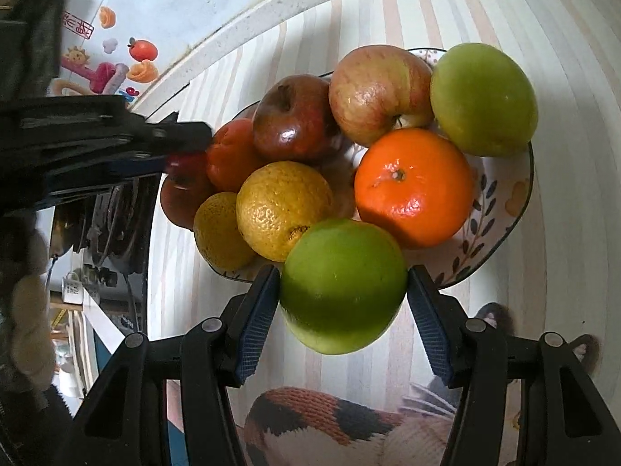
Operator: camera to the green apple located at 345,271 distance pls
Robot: About 3.8 in.
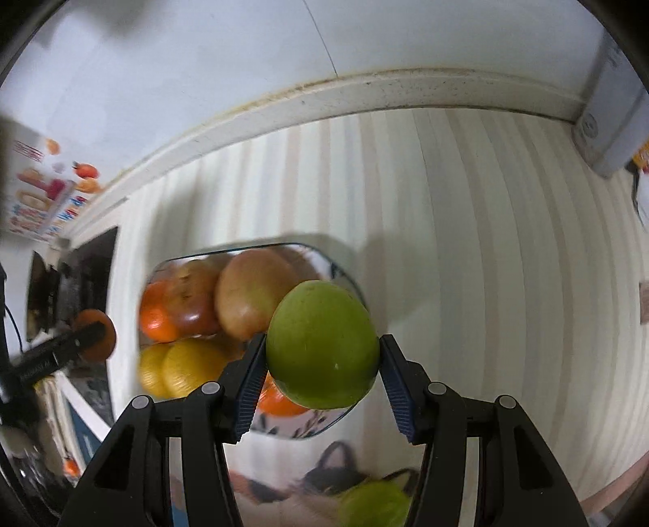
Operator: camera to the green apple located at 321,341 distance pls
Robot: About 3.7 in.
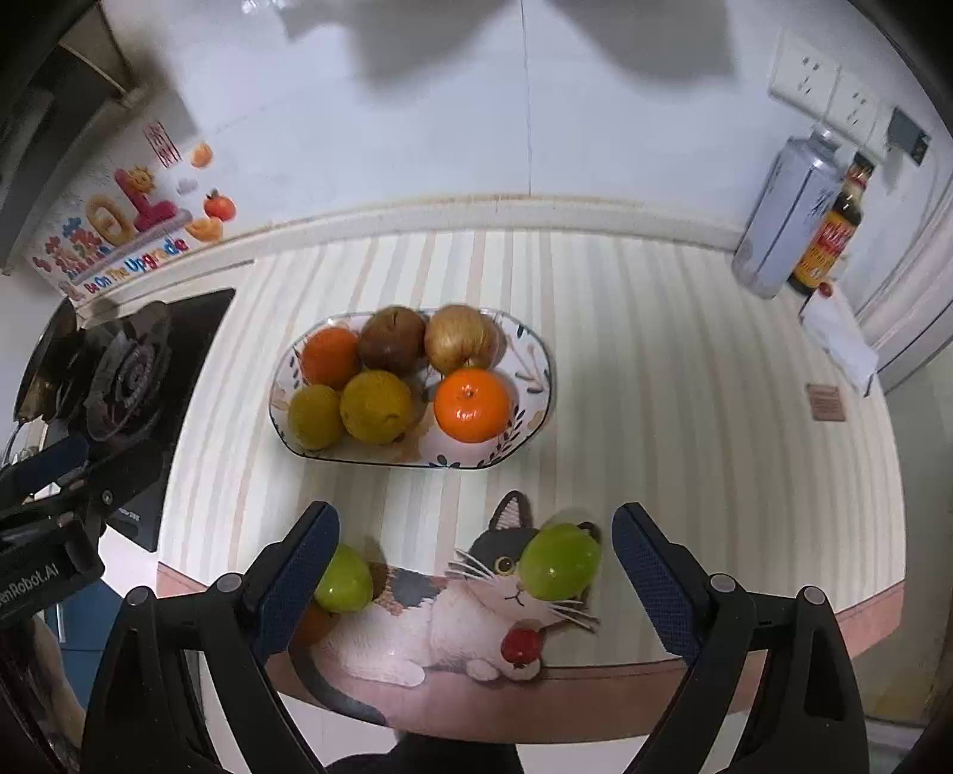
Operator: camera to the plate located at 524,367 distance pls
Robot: About 13.2 in.
